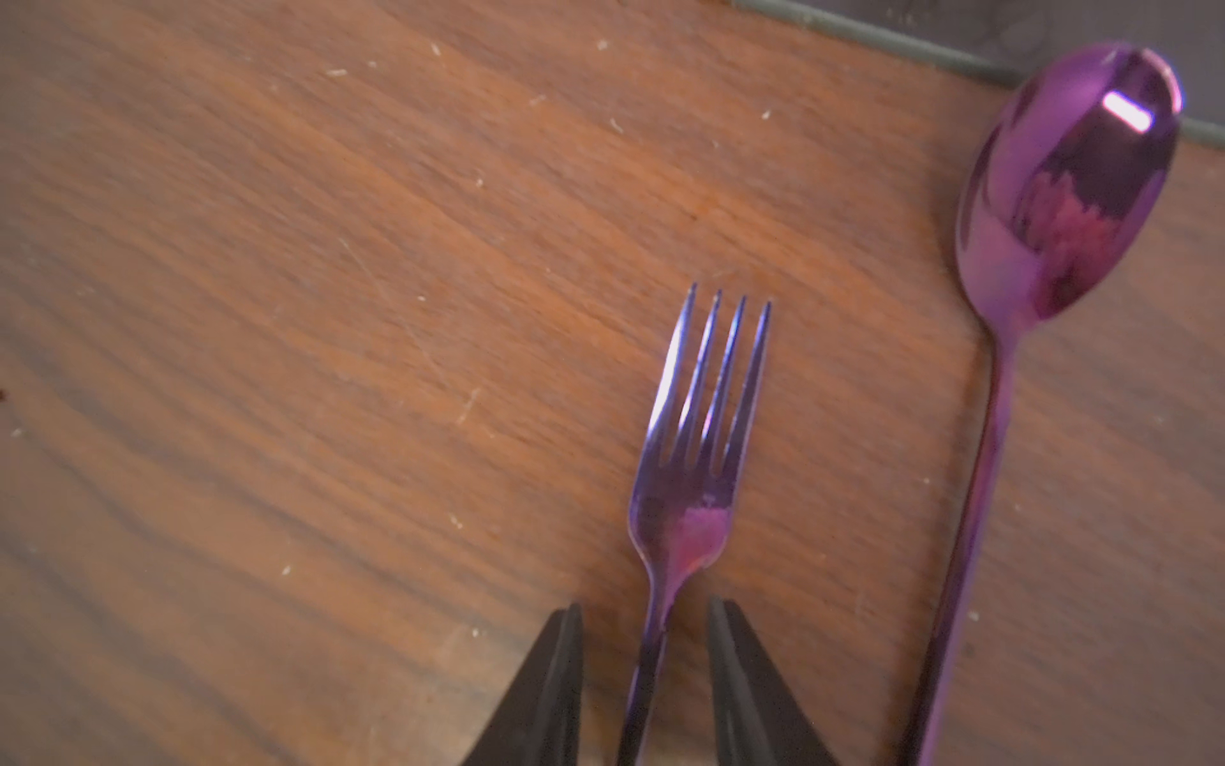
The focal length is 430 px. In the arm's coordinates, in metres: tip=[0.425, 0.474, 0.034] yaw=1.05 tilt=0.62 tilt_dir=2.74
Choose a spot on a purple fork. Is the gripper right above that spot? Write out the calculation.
Purple fork: at (683, 498)
Where the gripper would land: (631, 628)
Gap right in the picture ≈ 0.011 m
Gap up in the picture ≈ 0.026 m
Picture right, in the arm's axes = (cos(yaw), sin(yaw)) = (cos(1.05), sin(1.05)) = (0.498, 0.867)
Picture up, in the arm's axes = (-sin(yaw), cos(yaw)) = (-0.867, 0.498)
Move = gap right × picture right + gap up × picture up = 0.011 × (0.498, 0.867) + 0.026 × (-0.867, 0.498) = (-0.017, 0.022) m
Target = tip + move = (0.425, 0.474) + (-0.017, 0.022) = (0.408, 0.496) m
Length of the move = √((-0.017)² + 0.022²) = 0.028 m
Lined up (within 0.02 m)? 0.028 ≥ 0.02, so no
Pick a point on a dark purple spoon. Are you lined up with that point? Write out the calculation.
Dark purple spoon: at (1065, 182)
Where the gripper would land: (631, 628)
Gap right in the picture ≈ 0.087 m
Gap up in the picture ≈ 0.087 m
Picture right, in the arm's axes = (cos(yaw), sin(yaw)) = (cos(1.05), sin(1.05)) = (0.498, 0.867)
Picture up, in the arm's axes = (-sin(yaw), cos(yaw)) = (-0.867, 0.498)
Move = gap right × picture right + gap up × picture up = 0.087 × (0.498, 0.867) + 0.087 × (-0.867, 0.498) = (-0.032, 0.119) m
Target = tip + move = (0.425, 0.474) + (-0.032, 0.119) = (0.393, 0.593) m
Length of the move = √((-0.032)² + 0.119²) = 0.123 m
Lined up (within 0.02 m)? 0.123 ≥ 0.02, so no
